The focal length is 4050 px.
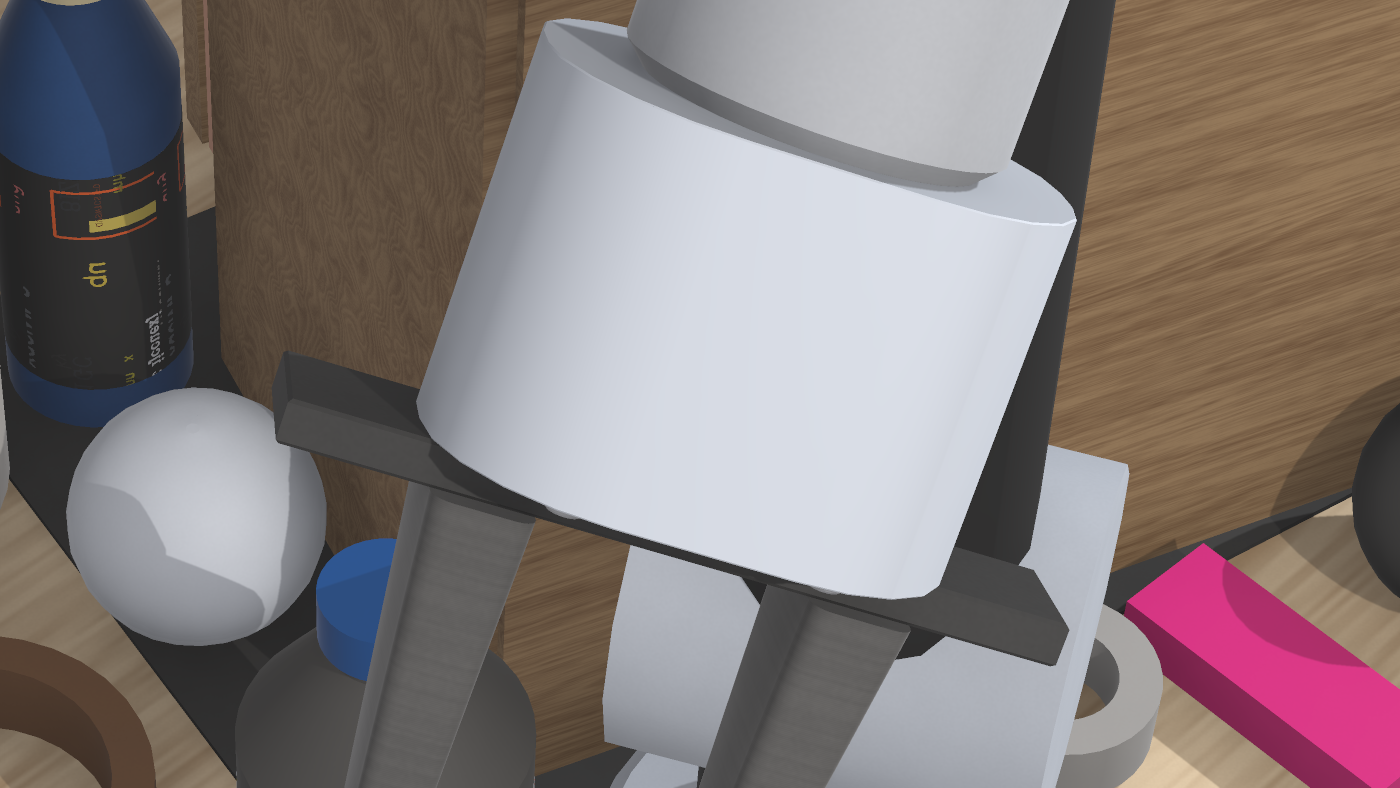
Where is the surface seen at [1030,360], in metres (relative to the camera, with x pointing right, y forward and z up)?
(0.065, 0.798, 0.007)

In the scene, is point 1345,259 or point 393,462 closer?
point 393,462

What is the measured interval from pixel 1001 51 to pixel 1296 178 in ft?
1.77

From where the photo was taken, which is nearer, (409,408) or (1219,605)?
(409,408)

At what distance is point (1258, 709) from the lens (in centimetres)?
105.0

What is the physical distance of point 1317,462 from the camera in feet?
3.63

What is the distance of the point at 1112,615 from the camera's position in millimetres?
1060

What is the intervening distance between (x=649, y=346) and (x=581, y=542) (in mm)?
497

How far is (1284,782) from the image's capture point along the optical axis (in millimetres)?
1051

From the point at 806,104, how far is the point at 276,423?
78 millimetres

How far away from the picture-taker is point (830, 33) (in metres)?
0.48

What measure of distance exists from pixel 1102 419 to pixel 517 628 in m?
0.17

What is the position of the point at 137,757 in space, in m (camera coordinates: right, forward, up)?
(-0.140, 1.005, -0.090)

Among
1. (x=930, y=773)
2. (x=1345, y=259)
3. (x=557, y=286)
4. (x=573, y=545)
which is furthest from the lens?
(x=1345, y=259)

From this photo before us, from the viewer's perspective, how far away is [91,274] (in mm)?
1069

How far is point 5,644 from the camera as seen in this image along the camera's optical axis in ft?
3.37

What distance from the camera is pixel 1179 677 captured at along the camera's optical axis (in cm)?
106.9

